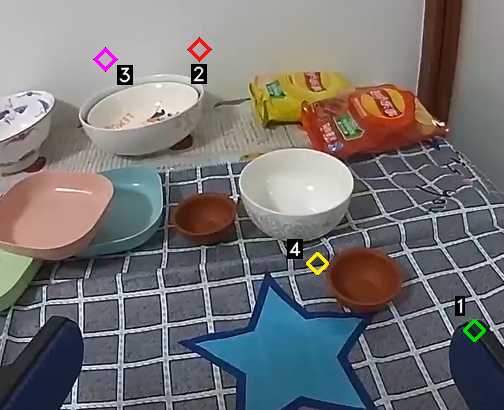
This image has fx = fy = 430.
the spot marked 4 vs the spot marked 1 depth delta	332 mm
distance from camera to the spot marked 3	683 mm
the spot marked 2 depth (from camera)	704 mm
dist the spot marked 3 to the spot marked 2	163 mm
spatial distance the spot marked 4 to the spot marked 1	333 mm
